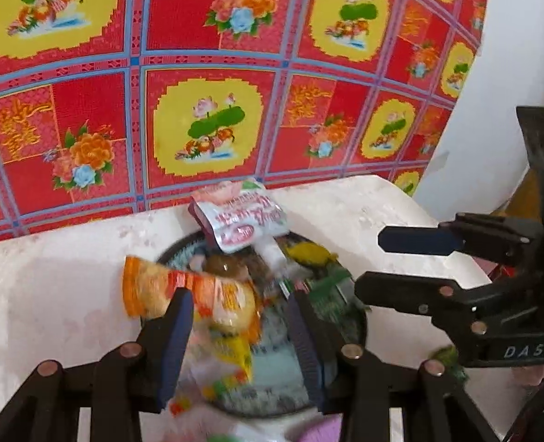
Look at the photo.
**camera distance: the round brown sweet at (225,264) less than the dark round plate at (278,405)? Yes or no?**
no

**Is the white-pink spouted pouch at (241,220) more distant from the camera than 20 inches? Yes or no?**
no

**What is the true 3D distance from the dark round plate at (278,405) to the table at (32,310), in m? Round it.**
0.20 meters

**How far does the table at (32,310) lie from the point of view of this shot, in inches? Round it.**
6 inches

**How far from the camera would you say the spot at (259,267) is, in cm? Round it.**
23 centimeters

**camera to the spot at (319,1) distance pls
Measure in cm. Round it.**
22 centimeters

